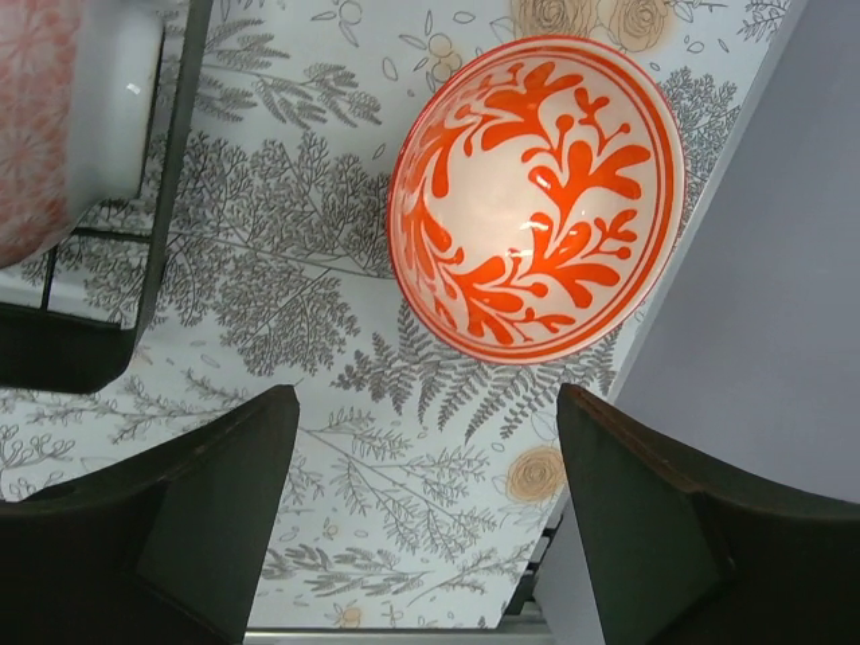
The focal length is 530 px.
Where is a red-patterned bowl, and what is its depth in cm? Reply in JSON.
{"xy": [535, 198], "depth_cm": 22.9}
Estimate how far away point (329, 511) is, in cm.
28.0
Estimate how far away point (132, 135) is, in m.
0.12
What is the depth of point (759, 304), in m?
0.27
